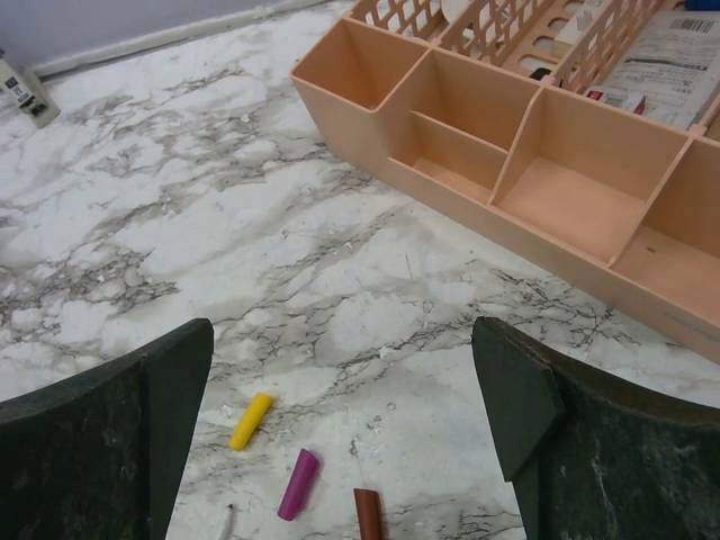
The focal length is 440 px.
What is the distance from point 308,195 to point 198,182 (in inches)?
4.73

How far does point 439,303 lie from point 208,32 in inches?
17.46

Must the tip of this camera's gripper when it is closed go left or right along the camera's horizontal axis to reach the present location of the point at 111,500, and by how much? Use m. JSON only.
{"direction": "left", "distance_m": 0.043}

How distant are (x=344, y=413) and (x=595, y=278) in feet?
0.59

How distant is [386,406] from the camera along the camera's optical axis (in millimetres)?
290

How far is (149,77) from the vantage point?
0.52m

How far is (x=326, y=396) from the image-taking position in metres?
0.30

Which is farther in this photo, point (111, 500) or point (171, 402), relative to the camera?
point (171, 402)

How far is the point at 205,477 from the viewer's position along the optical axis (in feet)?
0.99

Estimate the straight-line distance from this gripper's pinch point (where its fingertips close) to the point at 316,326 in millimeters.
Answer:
181

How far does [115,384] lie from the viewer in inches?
3.55

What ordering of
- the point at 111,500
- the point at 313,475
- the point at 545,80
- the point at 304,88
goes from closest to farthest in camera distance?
1. the point at 111,500
2. the point at 545,80
3. the point at 313,475
4. the point at 304,88

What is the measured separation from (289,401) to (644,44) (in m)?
0.38

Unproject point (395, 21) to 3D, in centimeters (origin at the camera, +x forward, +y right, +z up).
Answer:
(37.0, 2.8, 21.0)

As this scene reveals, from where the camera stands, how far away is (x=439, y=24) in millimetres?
406

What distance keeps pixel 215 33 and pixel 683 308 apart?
539 mm

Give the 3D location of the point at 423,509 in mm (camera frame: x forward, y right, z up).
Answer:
(260, 36, -140)

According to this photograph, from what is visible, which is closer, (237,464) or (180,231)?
(237,464)

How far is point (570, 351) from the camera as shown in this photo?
0.897 feet

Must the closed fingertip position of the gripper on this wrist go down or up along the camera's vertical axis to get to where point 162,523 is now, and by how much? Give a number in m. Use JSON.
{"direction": "down", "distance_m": 0.045}

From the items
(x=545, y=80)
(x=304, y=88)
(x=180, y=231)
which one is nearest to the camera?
(x=545, y=80)

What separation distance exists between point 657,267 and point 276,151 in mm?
317

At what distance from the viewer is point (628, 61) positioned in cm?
33.2

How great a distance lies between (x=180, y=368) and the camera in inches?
4.78

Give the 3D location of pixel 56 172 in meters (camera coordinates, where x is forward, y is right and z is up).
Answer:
(0.489, -0.341, 0.111)

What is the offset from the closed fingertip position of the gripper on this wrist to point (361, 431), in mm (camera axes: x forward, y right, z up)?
(139, 7, -86)
